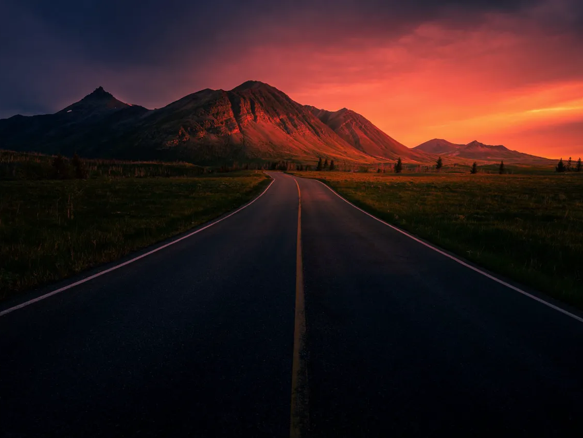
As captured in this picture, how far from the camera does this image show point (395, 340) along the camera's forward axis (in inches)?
169

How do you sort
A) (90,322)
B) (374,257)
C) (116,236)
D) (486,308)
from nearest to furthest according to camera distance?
(90,322)
(486,308)
(374,257)
(116,236)

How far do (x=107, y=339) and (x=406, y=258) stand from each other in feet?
24.6

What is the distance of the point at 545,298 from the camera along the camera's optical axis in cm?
630

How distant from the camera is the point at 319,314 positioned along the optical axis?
506 cm

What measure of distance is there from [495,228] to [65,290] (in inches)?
595

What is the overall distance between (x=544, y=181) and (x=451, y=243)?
54.7 m

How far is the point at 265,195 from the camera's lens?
91.8ft

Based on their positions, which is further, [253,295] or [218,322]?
[253,295]

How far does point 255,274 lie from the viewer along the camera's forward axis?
279 inches

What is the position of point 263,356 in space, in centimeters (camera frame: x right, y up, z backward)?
(-36, -172, -382)

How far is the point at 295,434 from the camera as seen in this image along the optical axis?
2.62 m

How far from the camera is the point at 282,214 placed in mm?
17056

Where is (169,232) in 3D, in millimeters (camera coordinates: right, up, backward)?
(-4884, -543, -12047)

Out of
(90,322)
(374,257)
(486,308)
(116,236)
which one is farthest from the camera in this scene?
(116,236)

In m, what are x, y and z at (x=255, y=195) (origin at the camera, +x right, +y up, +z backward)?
(-3.46, 2.30, -29.15)

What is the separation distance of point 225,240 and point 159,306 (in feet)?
18.1

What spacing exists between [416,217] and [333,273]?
439 inches

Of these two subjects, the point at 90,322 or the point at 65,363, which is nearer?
the point at 65,363

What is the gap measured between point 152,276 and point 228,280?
175 centimetres

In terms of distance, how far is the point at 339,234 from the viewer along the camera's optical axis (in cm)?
1213

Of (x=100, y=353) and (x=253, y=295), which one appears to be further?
(x=253, y=295)

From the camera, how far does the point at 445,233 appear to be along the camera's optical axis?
42.1 feet
